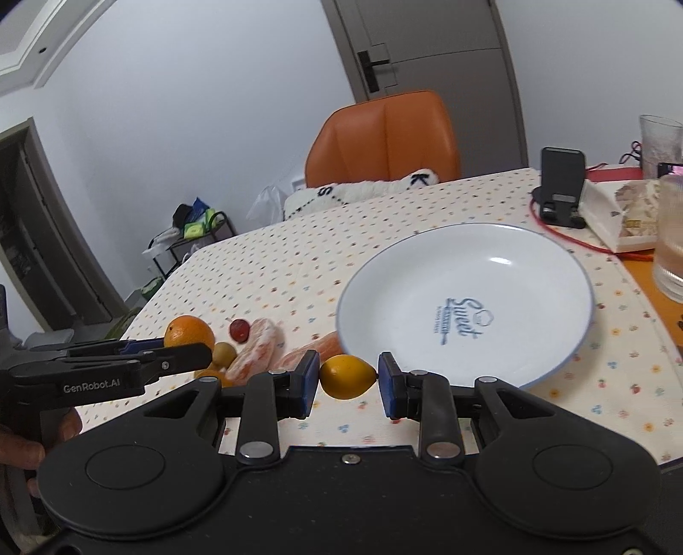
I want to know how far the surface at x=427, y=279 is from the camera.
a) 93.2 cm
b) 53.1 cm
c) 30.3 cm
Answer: c
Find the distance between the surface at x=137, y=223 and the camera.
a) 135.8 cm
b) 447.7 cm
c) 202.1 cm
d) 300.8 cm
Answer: c
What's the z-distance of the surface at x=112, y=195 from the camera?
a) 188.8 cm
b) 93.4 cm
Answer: a
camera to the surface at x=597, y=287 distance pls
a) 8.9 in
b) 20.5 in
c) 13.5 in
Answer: a
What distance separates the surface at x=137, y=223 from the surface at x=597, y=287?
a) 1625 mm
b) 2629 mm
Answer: b
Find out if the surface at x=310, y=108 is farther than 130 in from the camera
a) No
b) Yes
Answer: a
